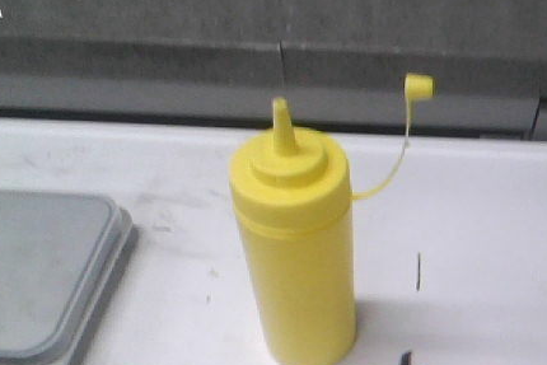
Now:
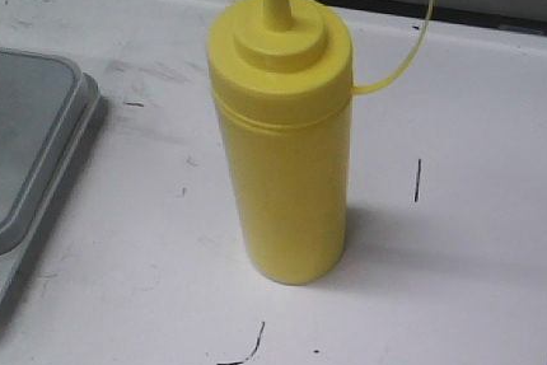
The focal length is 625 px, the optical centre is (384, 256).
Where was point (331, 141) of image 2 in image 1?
[335, 240]
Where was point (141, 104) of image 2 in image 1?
[169, 229]
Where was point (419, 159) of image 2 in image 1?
[418, 253]
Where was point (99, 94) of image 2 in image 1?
[132, 223]
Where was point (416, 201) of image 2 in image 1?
[418, 290]
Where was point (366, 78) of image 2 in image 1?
[363, 186]
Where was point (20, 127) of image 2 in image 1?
[66, 255]
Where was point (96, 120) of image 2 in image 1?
[129, 245]
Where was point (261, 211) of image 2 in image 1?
[278, 307]
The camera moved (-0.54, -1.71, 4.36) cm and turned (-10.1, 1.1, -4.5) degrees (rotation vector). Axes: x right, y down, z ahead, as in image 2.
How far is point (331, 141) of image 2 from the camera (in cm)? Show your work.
Match in image 1: (335, 240)
Lens distortion: small
Without the rotation = (335, 240) rotated by (10.1, -1.1, 4.5) degrees = (328, 124)
Shift in y = 124 - 141 = -17 px
Pixels from centre = 124 - 256 = -132 px
Depth = (focal length * move down - pixels from centre * move ahead) / shift = (625 * (-1.71) - (-132) * 4.36) / (-17) = (-1068.75 - (-575.52)) / (-17) = -493.23 / (-17) = 29.0 cm
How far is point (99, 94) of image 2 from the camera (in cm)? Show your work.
Match in image 1: (132, 223)
Lens distortion: small
Without the rotation = (132, 223) rotated by (10.1, -1.1, 4.5) degrees = (118, 88)
Shift in x = 118 - 99 = 19 px
Pixels from centre = 118 - 384 = -266 px
Depth = (focal length * move right - pixels from centre * move ahead) / shift = (625 * (-0.54) - (-266) * 4.36) / 19 = (-337.5 - (-1159.76)) / 19 = 822.26 / 19 = 43.3 cm
